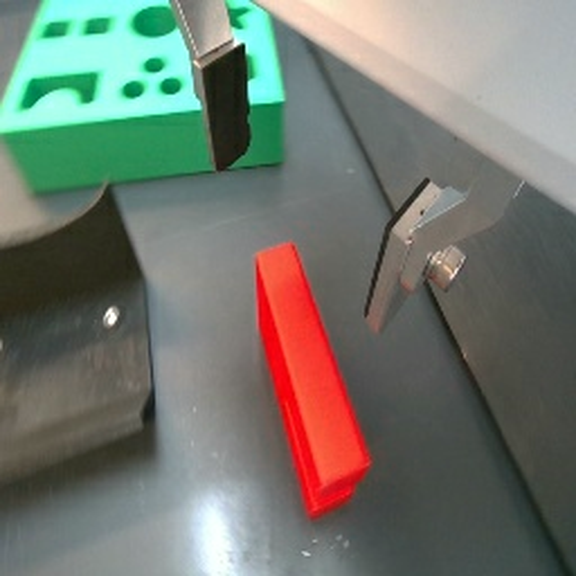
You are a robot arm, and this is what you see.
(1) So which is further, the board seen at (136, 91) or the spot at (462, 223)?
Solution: board seen at (136, 91)
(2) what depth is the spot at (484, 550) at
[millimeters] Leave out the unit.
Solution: 193
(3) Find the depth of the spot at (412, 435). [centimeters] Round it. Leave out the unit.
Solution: 22
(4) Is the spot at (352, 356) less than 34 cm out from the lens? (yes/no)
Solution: yes
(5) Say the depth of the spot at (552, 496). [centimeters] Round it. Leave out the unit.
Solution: 19
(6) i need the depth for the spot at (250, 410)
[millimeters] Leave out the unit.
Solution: 227
